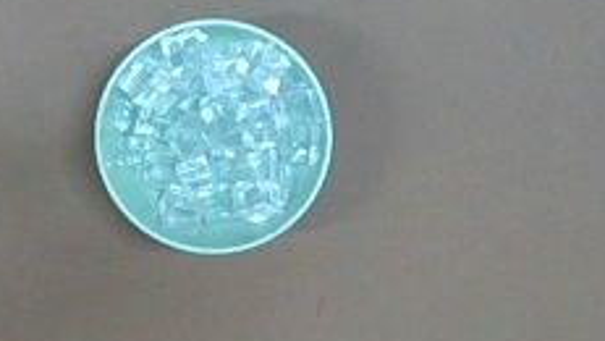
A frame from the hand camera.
Can you estimate how wide the pale green round bowl actually is? Round it.
5 in
depth from camera for the pale green round bowl
Round it.
23 in
